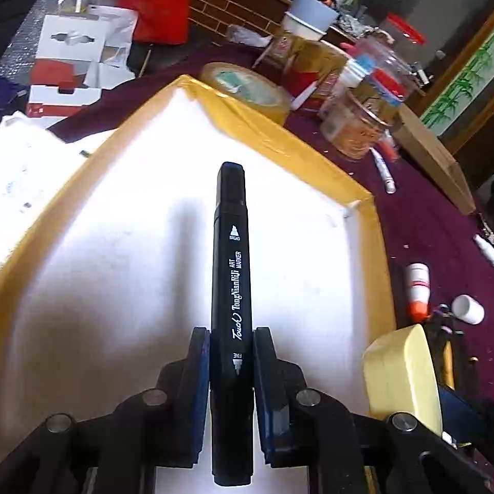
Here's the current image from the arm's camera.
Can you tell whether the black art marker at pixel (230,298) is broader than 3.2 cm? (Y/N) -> N
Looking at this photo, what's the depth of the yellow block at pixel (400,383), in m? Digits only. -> 0.089
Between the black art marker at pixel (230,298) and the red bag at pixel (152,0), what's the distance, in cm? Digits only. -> 100.9
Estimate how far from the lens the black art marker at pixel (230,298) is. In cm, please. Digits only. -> 12.0
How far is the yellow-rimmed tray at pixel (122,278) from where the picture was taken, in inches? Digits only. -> 6.7
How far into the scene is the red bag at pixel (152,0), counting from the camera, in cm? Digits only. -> 70.9
